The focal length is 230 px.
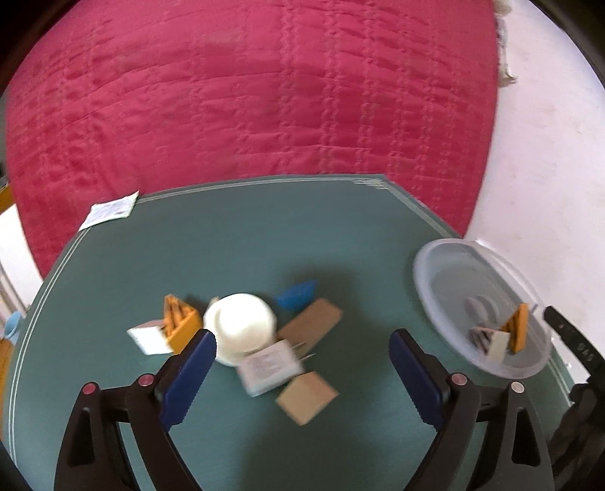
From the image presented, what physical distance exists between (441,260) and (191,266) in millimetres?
328

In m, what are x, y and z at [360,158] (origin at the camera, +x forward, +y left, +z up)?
(0.548, -0.147, 0.278)

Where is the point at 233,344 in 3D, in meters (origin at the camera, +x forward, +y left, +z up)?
(0.168, 0.055, -0.062)

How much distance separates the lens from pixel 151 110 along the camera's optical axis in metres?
0.34

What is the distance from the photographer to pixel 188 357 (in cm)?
8.1

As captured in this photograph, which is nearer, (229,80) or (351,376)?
(351,376)

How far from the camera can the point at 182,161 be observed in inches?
17.38

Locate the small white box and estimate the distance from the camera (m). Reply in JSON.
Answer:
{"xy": [269, 365], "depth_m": 0.159}

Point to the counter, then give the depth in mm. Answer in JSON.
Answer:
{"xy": [235, 242], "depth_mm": 312}

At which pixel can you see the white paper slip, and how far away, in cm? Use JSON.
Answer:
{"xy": [110, 210], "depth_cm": 37.7}

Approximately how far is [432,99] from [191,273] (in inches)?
28.44

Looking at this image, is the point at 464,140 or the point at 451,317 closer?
the point at 451,317

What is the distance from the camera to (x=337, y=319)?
0.22m

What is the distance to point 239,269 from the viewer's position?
27.1cm

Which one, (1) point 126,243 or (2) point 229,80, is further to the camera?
(2) point 229,80

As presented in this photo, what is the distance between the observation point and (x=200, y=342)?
0.302 ft

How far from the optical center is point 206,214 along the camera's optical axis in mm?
371

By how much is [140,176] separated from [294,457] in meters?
0.60

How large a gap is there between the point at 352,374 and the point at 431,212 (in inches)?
15.84

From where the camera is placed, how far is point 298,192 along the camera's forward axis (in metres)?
0.45
